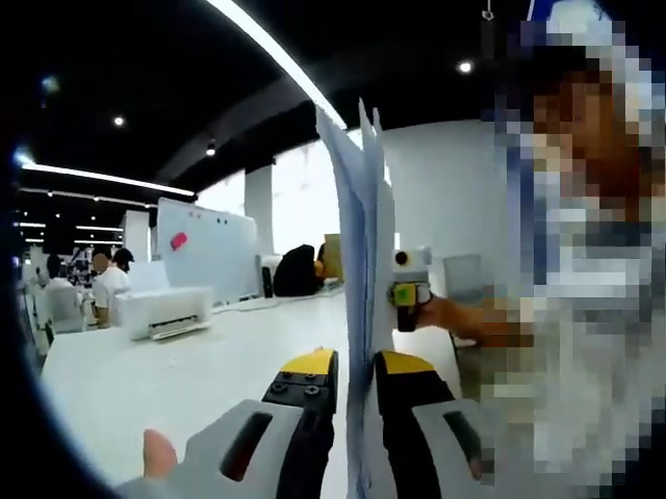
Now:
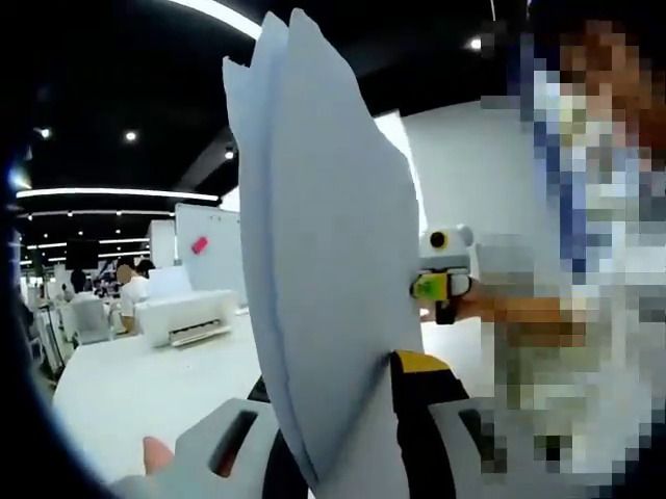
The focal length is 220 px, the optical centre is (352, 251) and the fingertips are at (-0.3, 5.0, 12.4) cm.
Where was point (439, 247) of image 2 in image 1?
[403, 265]
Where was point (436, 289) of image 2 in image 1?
[408, 296]
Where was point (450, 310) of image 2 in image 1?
[413, 318]
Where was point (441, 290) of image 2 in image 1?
[412, 297]
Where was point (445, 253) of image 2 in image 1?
[409, 269]
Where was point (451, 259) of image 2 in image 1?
[414, 274]
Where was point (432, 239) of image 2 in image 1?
[397, 258]
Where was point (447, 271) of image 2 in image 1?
[414, 283]
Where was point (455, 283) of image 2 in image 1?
[420, 293]
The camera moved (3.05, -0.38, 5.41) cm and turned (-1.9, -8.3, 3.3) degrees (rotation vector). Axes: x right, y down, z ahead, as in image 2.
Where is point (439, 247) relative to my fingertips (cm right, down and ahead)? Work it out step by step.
Match in image 1: (403, 265)
Lens distortion: small
Without the rotation = (403, 265) rotated by (1.9, 8.3, -3.3) degrees = (438, 254)
Disparity in y = 254 - 247 = 7 px, too small to triangulate
Depth ≈ 29.2 cm
Right of the camera ≈ 12.2 cm
Down from the camera ≈ -0.4 cm
From the fingertips = (right, down, depth) - fingertips = (12.2, -0.4, 29.2) - (-0.3, 5.0, 12.4) = (12.5, -5.4, 16.8) cm
Would the fingertips close on that exact spot? no
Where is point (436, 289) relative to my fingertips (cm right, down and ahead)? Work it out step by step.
Match in image 1: (408, 296)
Lens distortion: too large to triangulate
Depth ≈ 21.0 cm
Right of the camera ≈ 8.5 cm
Down from the camera ≈ 3.9 cm
From the fingertips = (right, down, depth) - fingertips = (8.5, 3.9, 21.0) - (-0.3, 5.0, 12.4) = (8.8, -1.1, 8.6) cm
Would the fingertips close on that exact spot? no
